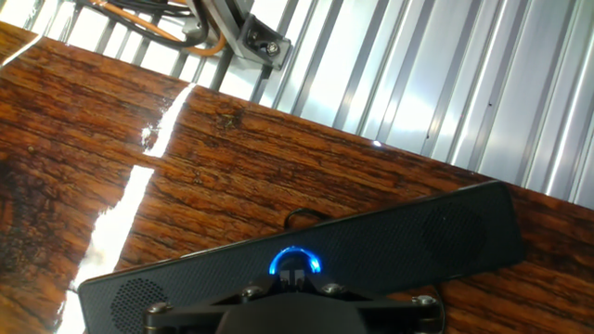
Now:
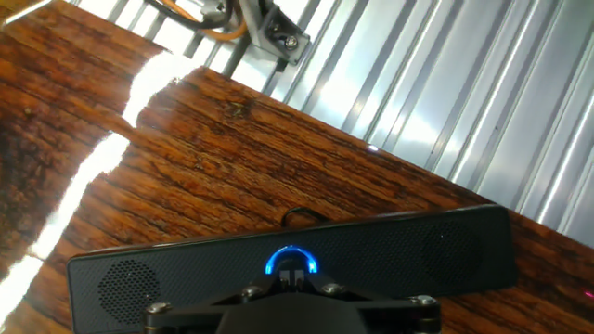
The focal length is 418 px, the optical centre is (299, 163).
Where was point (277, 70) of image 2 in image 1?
[262, 77]
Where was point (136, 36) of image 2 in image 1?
[124, 63]
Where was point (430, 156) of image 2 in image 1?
[425, 141]
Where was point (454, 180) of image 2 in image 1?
[453, 162]
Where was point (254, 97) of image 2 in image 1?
[243, 107]
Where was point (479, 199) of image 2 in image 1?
[480, 178]
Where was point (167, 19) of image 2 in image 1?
[151, 42]
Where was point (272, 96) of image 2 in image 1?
[260, 102]
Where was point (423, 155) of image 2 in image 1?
[419, 141]
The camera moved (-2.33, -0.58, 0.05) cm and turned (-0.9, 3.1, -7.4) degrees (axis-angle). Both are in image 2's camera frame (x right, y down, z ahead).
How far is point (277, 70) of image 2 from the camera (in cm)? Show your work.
In image 1: (262, 77)
Lens distortion: small
Without the rotation = (262, 77) rotated by (0.9, -3.1, 7.4) degrees = (251, 64)
Disparity in x = 251 - 277 = -26 px
Pixels from centre = 251 - 299 = -48 px
Depth = (focal length * move right - pixels from centre * move ahead) / disparity = (418 * (-2.33) - (-48) * 0.05) / (-26) = (-973.94 - (-2.4)) / (-26) = -971.54 / (-26) = 37.4 cm
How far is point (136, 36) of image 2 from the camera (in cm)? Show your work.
In image 1: (124, 63)
Lens distortion: small
Without the rotation = (124, 63) rotated by (0.9, -3.1, 7.4) degrees = (111, 30)
Disparity in x = 111 - 136 = -25 px
Pixels from centre = 111 - 299 = -188 px
Depth = (focal length * move right - pixels from centre * move ahead) / disparity = (418 * (-2.33) - (-188) * 0.05) / (-25) = (-973.94 - (-9.4)) / (-25) = -964.54 / (-25) = 38.6 cm
